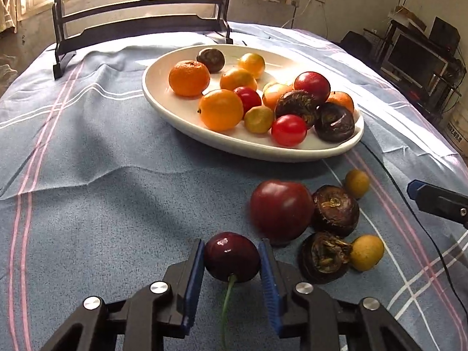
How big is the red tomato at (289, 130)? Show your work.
Real span: about 2.8 cm
Edges: (280, 117), (298, 144)
Span in pixels = sqrt((298 - 280)^2 + (144 - 117)^2) = 32 px
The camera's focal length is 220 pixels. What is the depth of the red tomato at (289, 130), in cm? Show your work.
Distance from the camera = focal length * real span / span in pixels = 220 * 2.8 / 32 = 19.2 cm
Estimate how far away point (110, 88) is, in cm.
23.7
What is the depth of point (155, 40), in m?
0.384
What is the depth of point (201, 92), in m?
0.226
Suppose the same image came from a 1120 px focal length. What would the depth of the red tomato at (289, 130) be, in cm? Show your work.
Distance from the camera = focal length * real span / span in pixels = 1120 * 2.8 / 32 = 98.0 cm
